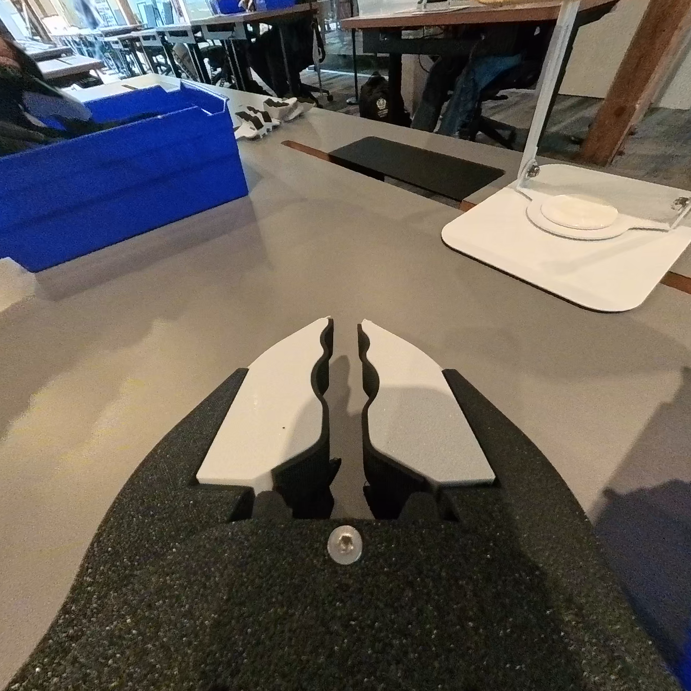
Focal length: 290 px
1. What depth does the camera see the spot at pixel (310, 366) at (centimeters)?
9.6 cm.
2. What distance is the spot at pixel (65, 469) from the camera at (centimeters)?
17.7 cm.
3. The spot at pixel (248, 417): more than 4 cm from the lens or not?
Yes.
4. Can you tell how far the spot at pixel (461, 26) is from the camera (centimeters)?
130.0 cm.
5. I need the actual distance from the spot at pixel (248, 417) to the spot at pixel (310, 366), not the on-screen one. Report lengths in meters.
0.026 m.
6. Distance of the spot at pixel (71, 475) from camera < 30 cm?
Yes.
